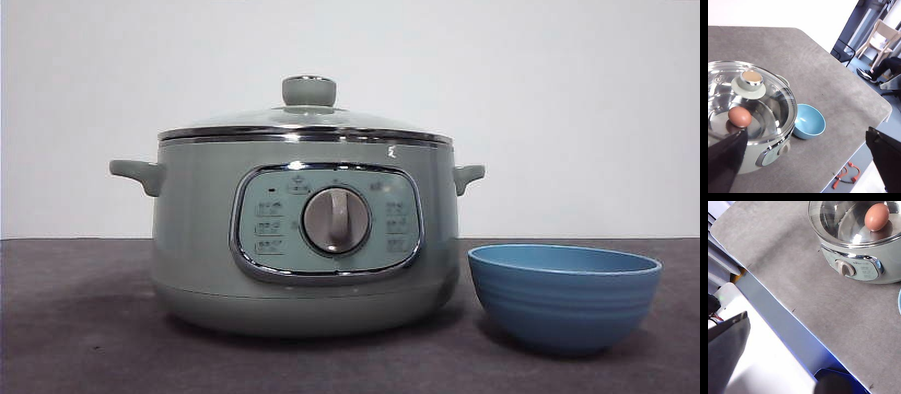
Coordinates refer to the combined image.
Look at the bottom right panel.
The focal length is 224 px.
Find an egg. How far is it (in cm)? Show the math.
Pixel: (876, 216)
Edge pixels: (876, 203), (876, 231)
Size in pixels = 231 - 203 = 28 px
Real size: about 5.5 cm
Depth = focal length * real size / size in pixels = 224 * 5.5 / 28 = 44.0 cm
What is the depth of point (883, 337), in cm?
38.6
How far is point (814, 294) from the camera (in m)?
0.488
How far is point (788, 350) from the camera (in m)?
0.447
